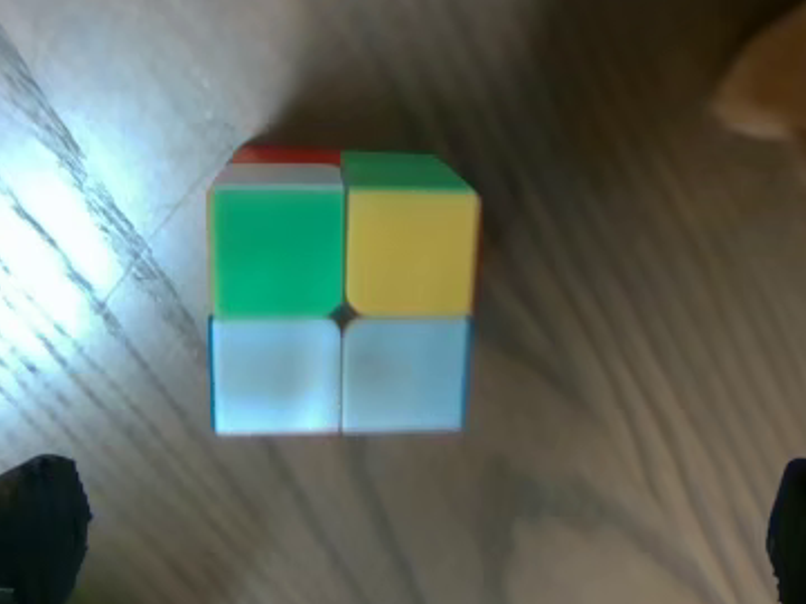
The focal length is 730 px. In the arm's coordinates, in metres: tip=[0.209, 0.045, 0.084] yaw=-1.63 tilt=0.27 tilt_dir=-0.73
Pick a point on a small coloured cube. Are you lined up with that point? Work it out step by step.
Small coloured cube: at (345, 294)
Spot straight below the gripper: (370, 356)
Error right in the image ~ -0.004 m
Error up in the image ~ 0.013 m
Image right, in the arm's axes = (cos(yaw), sin(yaw)) = (cos(-1.63), sin(-1.63)) = (-0.059, -0.998)
Image up, in the arm's axes = (-sin(yaw), cos(yaw)) = (0.998, -0.059)
Move = error right * image right + error up * image up = -0.004 * (-0.059, -0.998) + 0.013 * (0.998, -0.059) = (0.013, 0.003) m
Goal = tip + move = (0.209, 0.045) + (0.013, 0.003) = (0.222, 0.048) m
Length of the move = sqrt(0.013**2 + 0.003**2) = 0.013 m
Lined up (within 0.02 m)? 0.013 < 0.02, so yes
